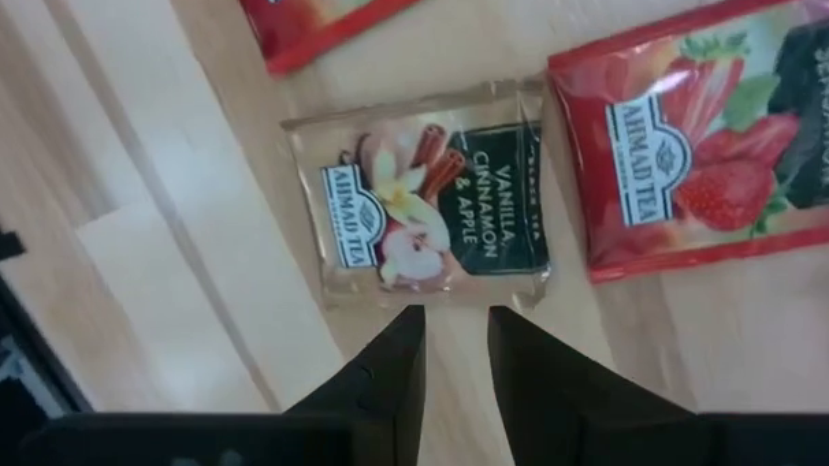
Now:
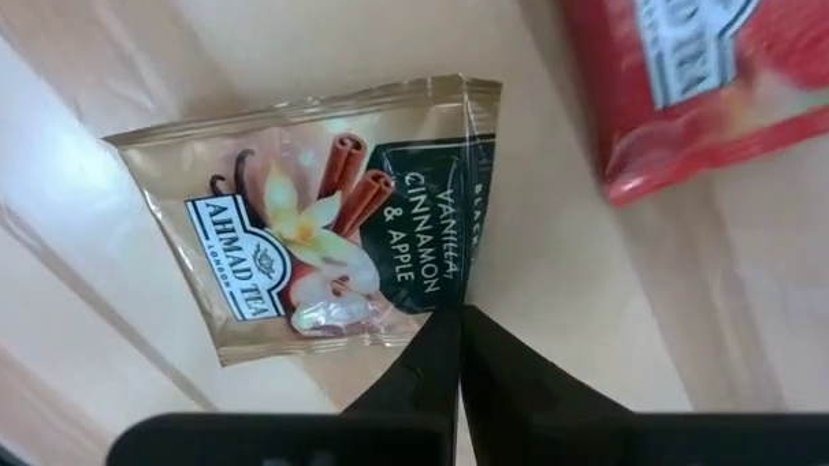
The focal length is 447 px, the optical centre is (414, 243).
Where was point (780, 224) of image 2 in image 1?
[707, 318]
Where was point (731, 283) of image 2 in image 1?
[673, 356]
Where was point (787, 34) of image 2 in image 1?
[703, 197]
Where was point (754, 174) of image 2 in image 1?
[688, 279]
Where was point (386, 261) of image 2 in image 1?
moved
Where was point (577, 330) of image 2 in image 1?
hidden
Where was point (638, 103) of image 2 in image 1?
[613, 221]
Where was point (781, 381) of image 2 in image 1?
hidden
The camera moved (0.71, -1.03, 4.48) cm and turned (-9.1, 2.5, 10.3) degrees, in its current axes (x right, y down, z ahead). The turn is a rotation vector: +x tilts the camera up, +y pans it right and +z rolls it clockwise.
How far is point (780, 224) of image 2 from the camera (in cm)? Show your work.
Match in image 1: (707, 318)
Lens distortion: small
Corrected for the turn = (707, 318) rotated by (9.1, -2.5, -10.3) degrees = (681, 196)
Disparity in x = 681 - 780 = -99 px
Pixels from centre = 681 - 414 = 267 px
Depth = (focal length * move right - pixels from centre * move ahead) / disparity = (447 * 0.71 - 267 * 4.48) / (-99) = (317.37 - 1196.16) / (-99) = -878.79 / (-99) = 8.9 cm
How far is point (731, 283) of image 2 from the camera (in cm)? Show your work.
Match in image 1: (673, 356)
Lens distortion: small
Corrected for the turn = (673, 356) rotated by (9.1, -2.5, -10.3) degrees = (652, 237)
Disparity in x = 652 - 731 = -79 px
Pixels from centre = 652 - 414 = 238 px
Depth = (focal length * move right - pixels from centre * move ahead) / disparity = (447 * 0.71 - 238 * 4.48) / (-79) = (317.37 - 1066.24) / (-79) = -748.87 / (-79) = 9.5 cm
